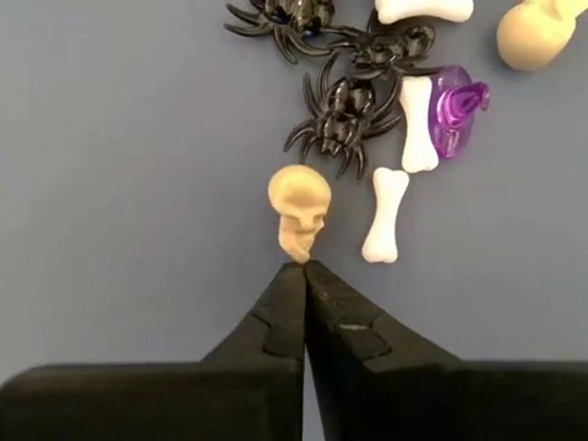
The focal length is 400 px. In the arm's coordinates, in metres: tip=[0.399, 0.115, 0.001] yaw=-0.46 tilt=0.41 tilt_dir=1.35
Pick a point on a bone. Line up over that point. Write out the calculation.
Bone: at (390, 179)
Spot straight below the gripper: (301, 290)
Error right in the image ~ 0.023 m
Error up in the image ~ 0.029 m
Image right, in the arm's axes = (cos(yaw), sin(yaw)) = (cos(-0.46), sin(-0.46)) = (0.896, -0.444)
Image up, in the arm's axes = (-sin(yaw), cos(yaw)) = (0.444, 0.896)
Move = error right * image right + error up * image up = 0.023 * (0.896, -0.444) + 0.029 * (0.444, 0.896) = (0.033, 0.016) m
Goal = tip + move = (0.399, 0.115) + (0.033, 0.016) = (0.432, 0.131) m
Distance to move = sqrt(0.033**2 + 0.016**2) = 0.037 m
Already lined up (within 0.02 m)? 0.037 >= 0.02, so no
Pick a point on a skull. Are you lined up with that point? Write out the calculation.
Skull: at (300, 190)
Spot straight below the gripper: (301, 290)
Error right in the image ~ 0.000 m
Error up in the image ~ 0.025 m
Image right, in the arm's axes = (cos(yaw), sin(yaw)) = (cos(-0.46), sin(-0.46)) = (0.896, -0.444)
Image up, in the arm's axes = (-sin(yaw), cos(yaw)) = (0.444, 0.896)
Move = error right * image right + error up * image up = 0.000 * (0.896, -0.444) + 0.025 * (0.444, 0.896) = (0.011, 0.022) m
Goal = tip + move = (0.399, 0.115) + (0.011, 0.022) = (0.410, 0.137) m
Distance to move = sqrt(0.011**2 + 0.022**2) = 0.025 m
Lined up (within 0.02 m)? 0.025 >= 0.02, so no
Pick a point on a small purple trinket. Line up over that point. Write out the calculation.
Small purple trinket: at (461, 96)
Spot straight below the gripper: (301, 290)
Error right in the image ~ 0.041 m
Error up in the image ~ 0.050 m
Image right, in the arm's axes = (cos(yaw), sin(yaw)) = (cos(-0.46), sin(-0.46)) = (0.896, -0.444)
Image up, in the arm's axes = (-sin(yaw), cos(yaw)) = (0.444, 0.896)
Move = error right * image right + error up * image up = 0.041 * (0.896, -0.444) + 0.050 * (0.444, 0.896) = (0.059, 0.027) m
Goal = tip + move = (0.399, 0.115) + (0.059, 0.027) = (0.458, 0.142) m
Distance to move = sqrt(0.059**2 + 0.027**2) = 0.065 m
Already lined up (within 0.02 m)? 0.065 >= 0.02, so no
